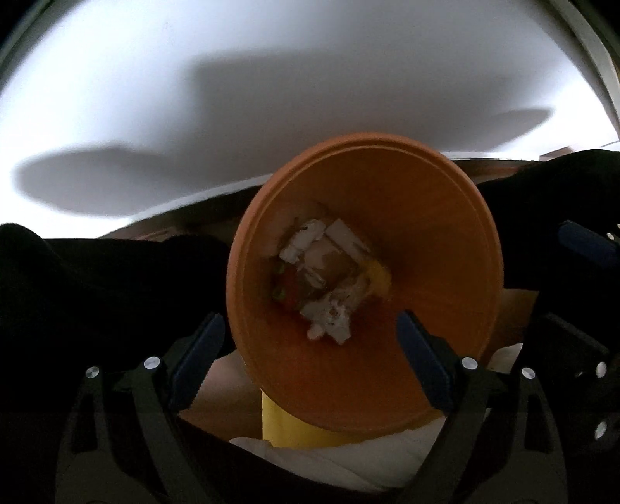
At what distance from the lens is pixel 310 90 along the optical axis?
137mm

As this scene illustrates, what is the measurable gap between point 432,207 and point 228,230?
284mm

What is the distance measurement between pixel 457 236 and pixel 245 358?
0.695 ft

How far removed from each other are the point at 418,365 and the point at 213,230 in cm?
34.0

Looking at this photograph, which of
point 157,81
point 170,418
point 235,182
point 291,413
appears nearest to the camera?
point 170,418

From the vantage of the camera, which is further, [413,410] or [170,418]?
[413,410]

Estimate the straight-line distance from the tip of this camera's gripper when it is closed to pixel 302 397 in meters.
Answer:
0.079

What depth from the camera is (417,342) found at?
8.7cm

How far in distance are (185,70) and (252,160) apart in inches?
6.08

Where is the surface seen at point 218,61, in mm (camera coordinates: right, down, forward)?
(-48, -99, 87)

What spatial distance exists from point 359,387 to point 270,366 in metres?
0.083

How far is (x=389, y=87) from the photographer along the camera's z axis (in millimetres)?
141

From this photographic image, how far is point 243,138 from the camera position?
185 mm

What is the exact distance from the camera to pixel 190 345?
7.9 centimetres

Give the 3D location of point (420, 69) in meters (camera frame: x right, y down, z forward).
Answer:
(0.075, -0.126, 0.116)

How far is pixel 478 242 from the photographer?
18.3cm

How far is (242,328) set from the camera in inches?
5.37

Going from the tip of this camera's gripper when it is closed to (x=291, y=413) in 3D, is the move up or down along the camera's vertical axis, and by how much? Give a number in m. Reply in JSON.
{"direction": "down", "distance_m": 0.076}

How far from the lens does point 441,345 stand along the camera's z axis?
0.255 feet

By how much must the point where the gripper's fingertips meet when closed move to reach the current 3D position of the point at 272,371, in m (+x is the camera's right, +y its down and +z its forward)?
(-0.028, 0.051, 0.026)

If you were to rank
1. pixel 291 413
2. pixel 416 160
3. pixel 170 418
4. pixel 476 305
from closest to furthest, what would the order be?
pixel 170 418
pixel 291 413
pixel 416 160
pixel 476 305

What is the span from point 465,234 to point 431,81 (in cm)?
14.1

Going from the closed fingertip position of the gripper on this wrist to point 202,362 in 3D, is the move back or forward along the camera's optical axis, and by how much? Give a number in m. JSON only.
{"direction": "back", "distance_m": 0.047}

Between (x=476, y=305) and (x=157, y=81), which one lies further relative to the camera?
(x=476, y=305)

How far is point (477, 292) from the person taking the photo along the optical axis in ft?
0.631

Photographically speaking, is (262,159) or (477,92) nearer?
(477,92)

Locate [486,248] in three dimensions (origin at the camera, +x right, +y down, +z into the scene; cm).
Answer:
(16.0, -0.3, 17.7)
